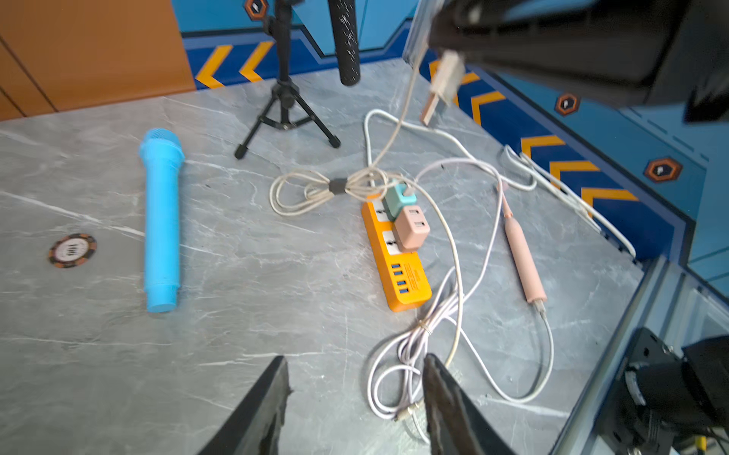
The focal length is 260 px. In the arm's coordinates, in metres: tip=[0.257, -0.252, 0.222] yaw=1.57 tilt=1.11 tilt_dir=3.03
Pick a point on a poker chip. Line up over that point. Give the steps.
Poker chip: pixel (73, 251)
Spot straight below the gripper: (309, 402)
Offset right in the picture ≈ -0.276 m
Offset up in the picture ≈ 0.128 m
Picture right, in the arm's axes = (cos(yaw), sin(yaw)) = (cos(1.57), sin(1.57)) = (0.001, 1.000)
Picture up, in the arm's axes = (-sin(yaw), cos(yaw)) = (-1.000, 0.001)
Move = offset right × picture right + offset up × picture up = -0.276 × (0.001, 1.000) + 0.128 × (-1.000, 0.001) = (-0.128, -0.276) m
New position = tip + move = (0.257, -0.252) + (-0.128, -0.276) = (0.129, -0.528) m
Length of the move = √((-0.128)² + (-0.276)²) = 0.304 m
Lined up already (within 0.02 m)? 0.304 ≥ 0.02, so no
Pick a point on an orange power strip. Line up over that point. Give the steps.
Orange power strip: pixel (409, 283)
Spot straight below the gripper: (309, 402)
Offset right in the picture ≈ 0.108 m
Offset up in the picture ≈ 0.116 m
Picture right, in the arm's axes = (cos(yaw), sin(yaw)) = (cos(1.57), sin(1.57)) = (0.001, 1.000)
Picture up, in the arm's axes = (-sin(yaw), cos(yaw)) = (-1.000, 0.001)
Move = offset right × picture right + offset up × picture up = 0.108 × (0.001, 1.000) + 0.116 × (-1.000, 0.001) = (-0.116, 0.108) m
New position = tip + move = (0.257, -0.252) + (-0.116, 0.108) = (0.141, -0.144) m
Length of the move = √((-0.116)² + 0.108²) = 0.158 m
Lined up already (within 0.02 m)? 0.158 ≥ 0.02, so no
